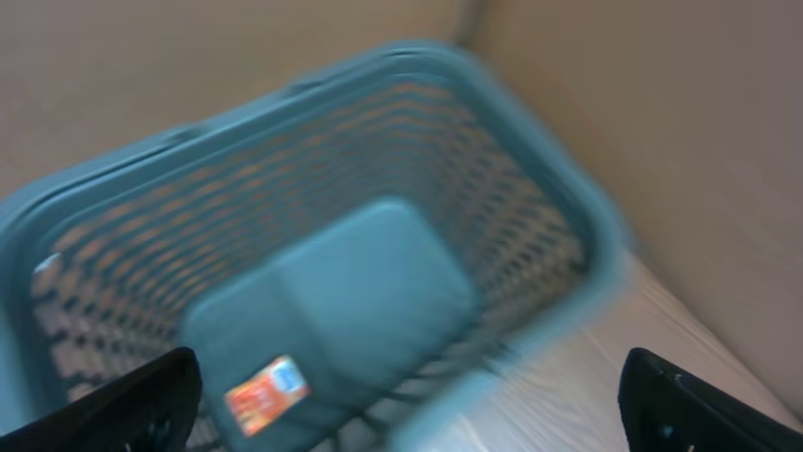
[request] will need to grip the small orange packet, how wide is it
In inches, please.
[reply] 2.2in.
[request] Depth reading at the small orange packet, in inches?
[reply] 18.8in.
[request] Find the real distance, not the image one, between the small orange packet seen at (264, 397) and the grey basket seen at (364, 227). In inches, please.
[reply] 10.0in.
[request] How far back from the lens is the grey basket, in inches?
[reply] 23.3in.
